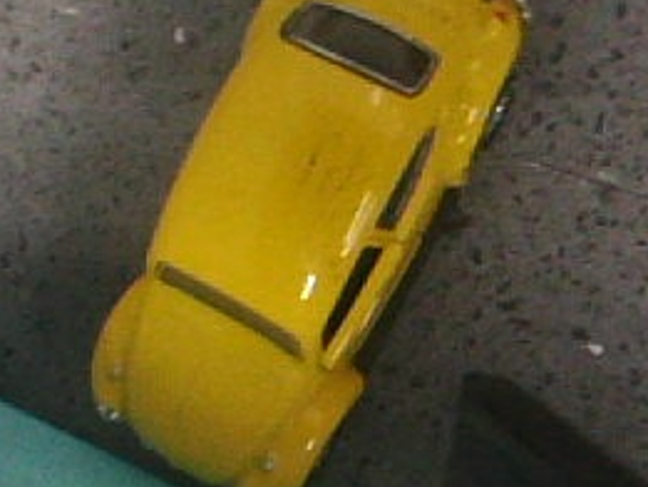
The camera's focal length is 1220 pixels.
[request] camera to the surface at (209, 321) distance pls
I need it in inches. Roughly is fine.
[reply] 8 inches
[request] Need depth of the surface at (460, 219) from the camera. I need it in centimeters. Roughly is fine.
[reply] 22 centimeters
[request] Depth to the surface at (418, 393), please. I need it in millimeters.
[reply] 227 millimeters
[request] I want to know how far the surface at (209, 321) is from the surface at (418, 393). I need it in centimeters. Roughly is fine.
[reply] 4 centimeters
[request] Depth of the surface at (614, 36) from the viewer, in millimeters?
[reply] 217 millimeters
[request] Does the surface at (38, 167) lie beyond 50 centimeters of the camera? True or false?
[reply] False
